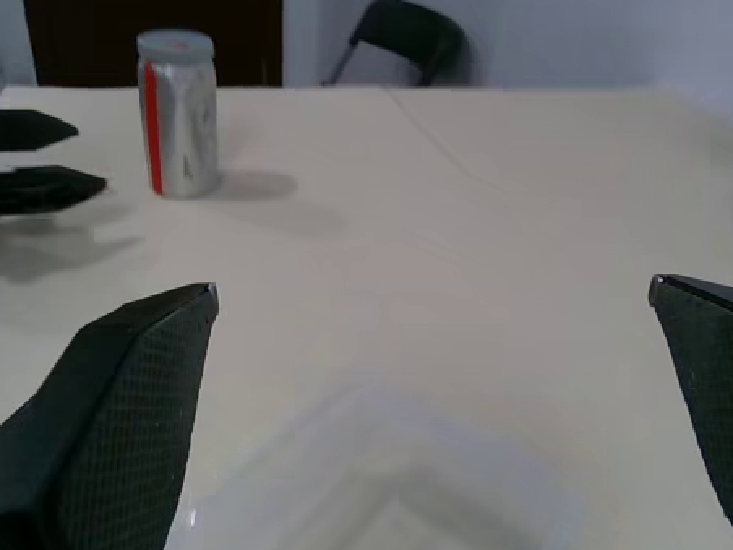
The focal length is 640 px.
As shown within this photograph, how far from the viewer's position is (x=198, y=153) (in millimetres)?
455

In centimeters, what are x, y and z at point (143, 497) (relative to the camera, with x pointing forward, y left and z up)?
(7.4, 2.5, -2.5)

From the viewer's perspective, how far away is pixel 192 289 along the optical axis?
0.325 feet

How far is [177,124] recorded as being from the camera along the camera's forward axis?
433mm

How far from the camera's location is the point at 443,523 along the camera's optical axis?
0.860 ft

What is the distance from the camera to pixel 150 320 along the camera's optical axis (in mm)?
80

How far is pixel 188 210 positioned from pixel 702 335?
41.0 centimetres

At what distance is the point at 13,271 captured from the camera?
1.265 ft

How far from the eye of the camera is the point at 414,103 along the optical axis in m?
0.692

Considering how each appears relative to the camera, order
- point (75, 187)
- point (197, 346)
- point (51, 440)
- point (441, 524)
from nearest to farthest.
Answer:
point (51, 440), point (197, 346), point (441, 524), point (75, 187)

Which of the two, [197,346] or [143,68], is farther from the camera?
[143,68]

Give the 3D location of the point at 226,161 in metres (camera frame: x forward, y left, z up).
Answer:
(0.519, 0.113, 0.092)

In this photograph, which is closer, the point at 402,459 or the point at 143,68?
the point at 402,459

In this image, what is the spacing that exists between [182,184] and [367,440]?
0.259m

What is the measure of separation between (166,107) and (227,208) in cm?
8.0

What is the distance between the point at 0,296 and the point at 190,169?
0.493ft

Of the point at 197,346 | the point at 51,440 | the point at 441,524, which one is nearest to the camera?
the point at 51,440

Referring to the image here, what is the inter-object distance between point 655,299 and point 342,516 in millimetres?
195

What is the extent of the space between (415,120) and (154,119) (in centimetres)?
29.1

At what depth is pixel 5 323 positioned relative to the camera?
349mm

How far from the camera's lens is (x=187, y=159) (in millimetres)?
454

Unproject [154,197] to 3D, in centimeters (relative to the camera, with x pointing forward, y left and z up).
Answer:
(46.9, 15.4, 5.7)

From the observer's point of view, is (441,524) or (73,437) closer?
(73,437)
